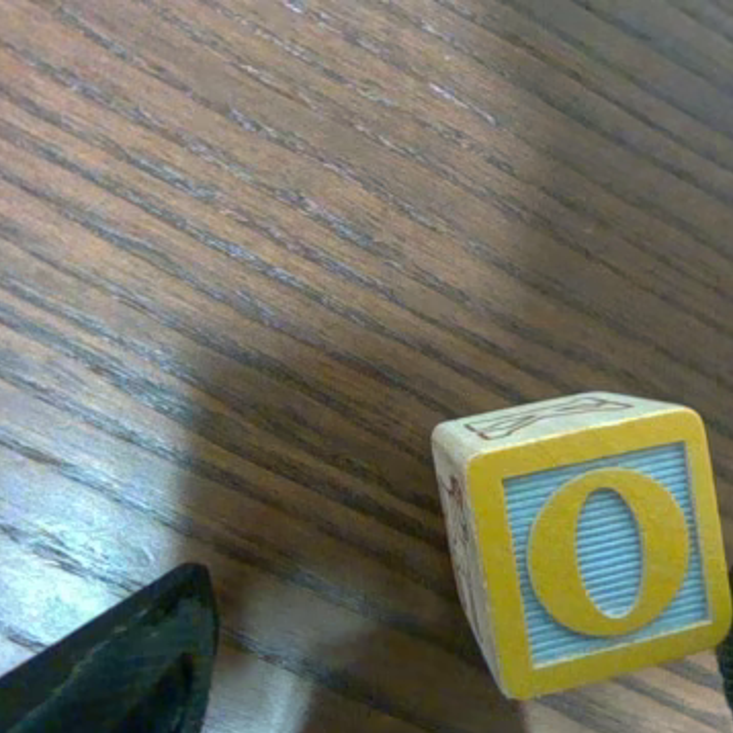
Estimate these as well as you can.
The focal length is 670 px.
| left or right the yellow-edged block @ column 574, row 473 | Right |
